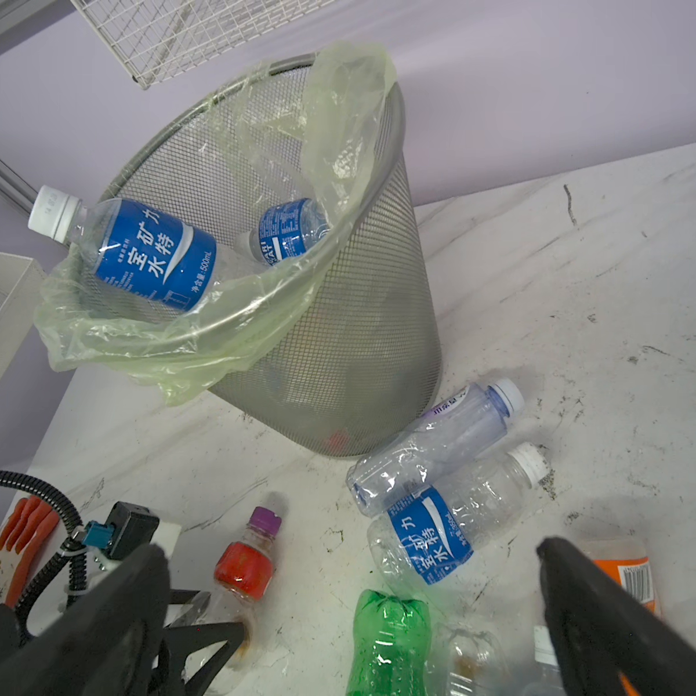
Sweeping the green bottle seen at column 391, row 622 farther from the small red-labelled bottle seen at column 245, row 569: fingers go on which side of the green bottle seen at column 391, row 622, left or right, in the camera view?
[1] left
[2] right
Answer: [1]
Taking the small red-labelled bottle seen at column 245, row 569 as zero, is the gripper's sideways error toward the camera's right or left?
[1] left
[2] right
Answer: [2]
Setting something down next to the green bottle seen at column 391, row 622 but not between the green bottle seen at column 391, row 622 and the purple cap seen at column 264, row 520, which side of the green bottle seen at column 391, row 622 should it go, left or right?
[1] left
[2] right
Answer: [2]
